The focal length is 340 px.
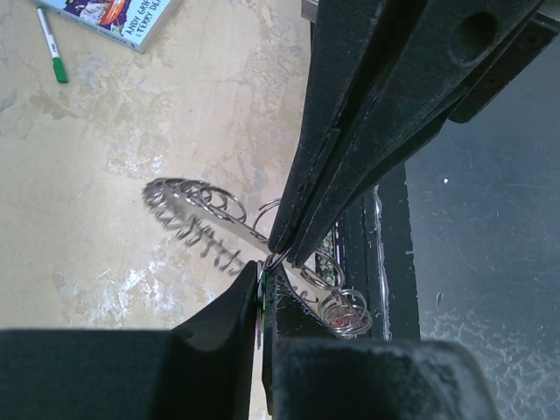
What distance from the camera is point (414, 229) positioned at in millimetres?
499

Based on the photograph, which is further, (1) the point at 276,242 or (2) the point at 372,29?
(1) the point at 276,242

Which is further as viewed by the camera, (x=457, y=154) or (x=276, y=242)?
(x=457, y=154)

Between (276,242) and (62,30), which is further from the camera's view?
(62,30)

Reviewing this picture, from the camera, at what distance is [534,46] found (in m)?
0.091

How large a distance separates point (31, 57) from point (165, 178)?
0.938ft

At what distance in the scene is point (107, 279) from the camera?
435 millimetres

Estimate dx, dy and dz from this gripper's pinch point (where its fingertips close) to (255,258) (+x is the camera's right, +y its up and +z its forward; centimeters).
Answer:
(-3.1, -3.7, 31.8)

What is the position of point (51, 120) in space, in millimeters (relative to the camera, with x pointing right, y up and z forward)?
(-335, 133, 484)

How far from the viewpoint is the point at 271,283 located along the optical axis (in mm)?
115

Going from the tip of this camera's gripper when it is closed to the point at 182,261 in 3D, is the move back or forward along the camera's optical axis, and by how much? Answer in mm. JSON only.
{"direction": "forward", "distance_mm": 305}

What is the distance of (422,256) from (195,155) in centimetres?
36.0

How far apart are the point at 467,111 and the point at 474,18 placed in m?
0.063

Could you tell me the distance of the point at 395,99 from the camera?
0.079 m

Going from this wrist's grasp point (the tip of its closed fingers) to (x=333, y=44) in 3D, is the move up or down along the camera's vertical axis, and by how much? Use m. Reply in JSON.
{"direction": "up", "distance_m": 0.064}

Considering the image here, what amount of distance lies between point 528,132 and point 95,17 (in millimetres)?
728

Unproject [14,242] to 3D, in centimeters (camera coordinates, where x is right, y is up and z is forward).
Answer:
(-34.8, -3.8, 43.3)

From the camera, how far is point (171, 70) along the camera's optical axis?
530 millimetres

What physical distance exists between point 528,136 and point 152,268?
2.078ft

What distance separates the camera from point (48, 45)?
51.5cm

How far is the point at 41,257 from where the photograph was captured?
0.432 meters

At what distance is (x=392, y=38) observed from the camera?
0.258 feet

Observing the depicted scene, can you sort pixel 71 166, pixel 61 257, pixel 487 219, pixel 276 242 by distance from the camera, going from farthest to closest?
pixel 487 219 > pixel 71 166 > pixel 61 257 > pixel 276 242

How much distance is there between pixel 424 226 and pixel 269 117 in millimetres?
286

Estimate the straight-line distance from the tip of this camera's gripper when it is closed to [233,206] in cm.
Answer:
34.3

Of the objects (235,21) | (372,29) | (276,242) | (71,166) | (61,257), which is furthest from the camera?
(235,21)

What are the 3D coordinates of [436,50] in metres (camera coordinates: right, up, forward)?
(0.032, 0.034, 0.071)
